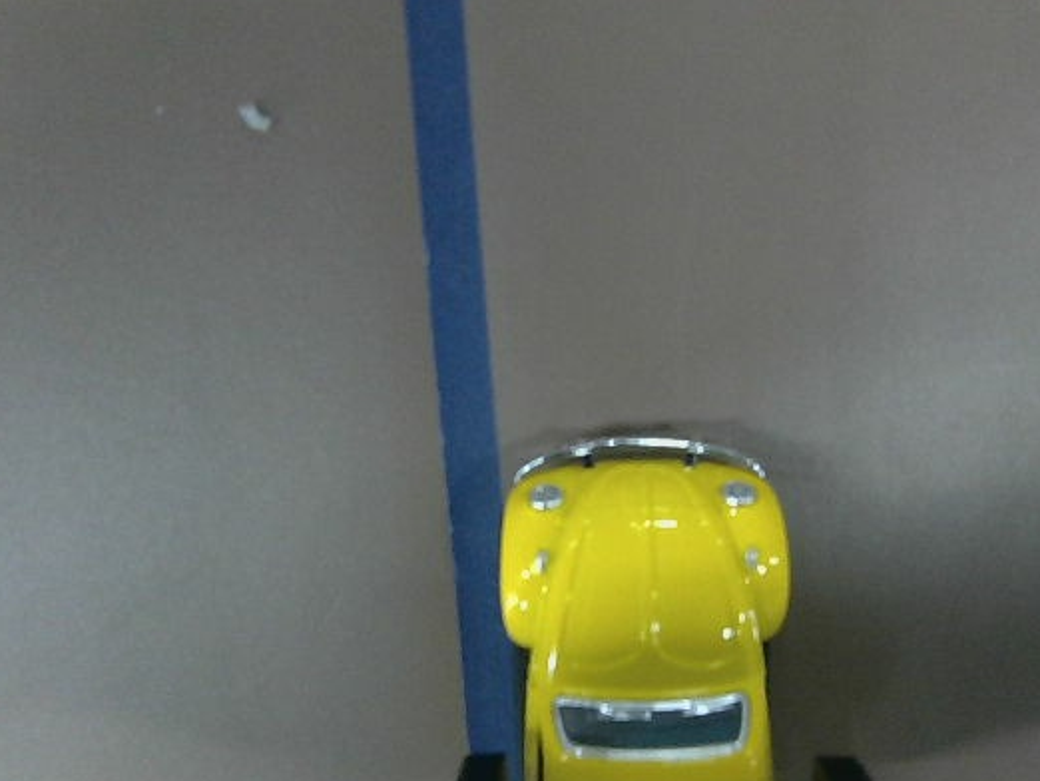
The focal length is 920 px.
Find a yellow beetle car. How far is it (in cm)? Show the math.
Location: (646, 550)
Opposite edges: (526, 693), (764, 693)
Span in pixels = 764 − 526 = 238 px
True span ≈ 3.6 cm
Depth = focal length × true span ÷ span in pixels = 920 × 3.6 ÷ 238 = 13.9 cm
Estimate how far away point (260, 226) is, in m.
0.167
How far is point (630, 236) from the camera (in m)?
0.167
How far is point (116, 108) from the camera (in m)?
0.164
